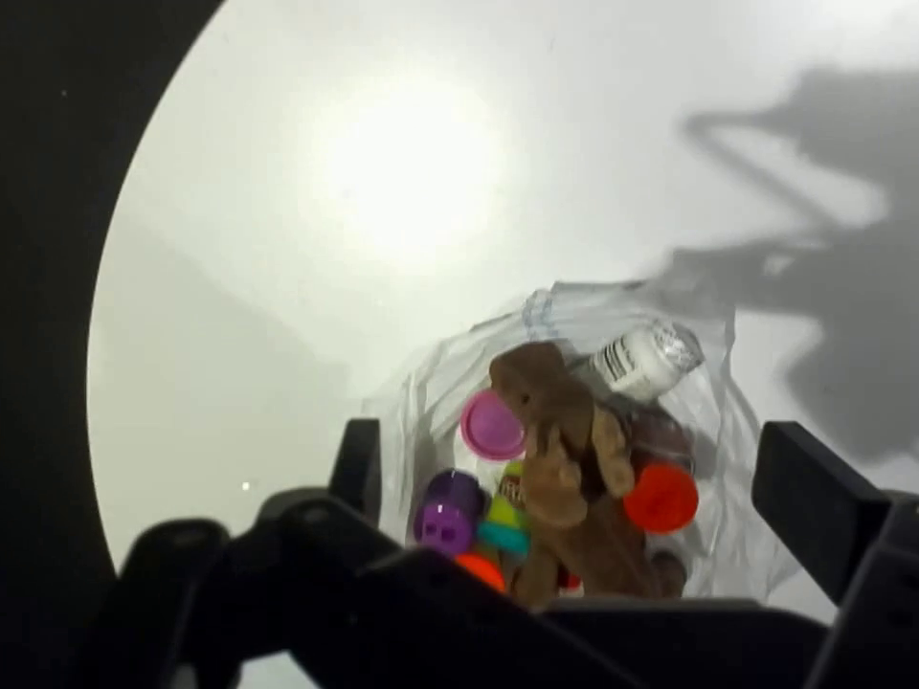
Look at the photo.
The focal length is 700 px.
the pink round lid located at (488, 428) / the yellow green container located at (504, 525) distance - 0.08 m
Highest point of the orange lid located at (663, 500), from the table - 0.11 m
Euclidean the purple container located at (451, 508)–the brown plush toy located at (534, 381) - 0.12 m
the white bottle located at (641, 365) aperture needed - 0.06 m
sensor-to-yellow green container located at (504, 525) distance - 0.51 m
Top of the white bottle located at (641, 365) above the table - 0.07 m
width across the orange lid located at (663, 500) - 0.04 m
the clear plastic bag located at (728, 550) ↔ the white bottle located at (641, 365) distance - 0.17 m
